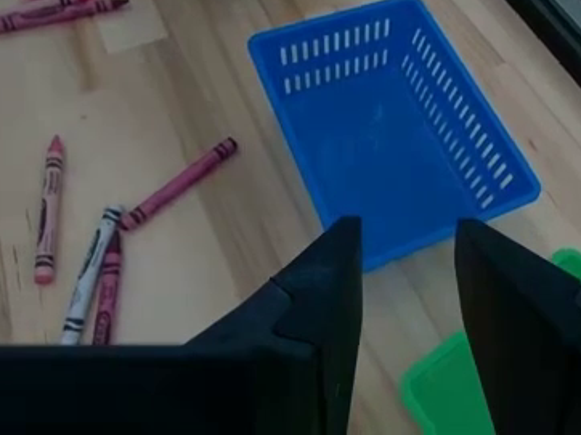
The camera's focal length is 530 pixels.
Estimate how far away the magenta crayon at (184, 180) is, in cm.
30.4
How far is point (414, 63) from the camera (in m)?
0.350
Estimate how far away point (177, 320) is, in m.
0.277
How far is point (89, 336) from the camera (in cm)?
26.7
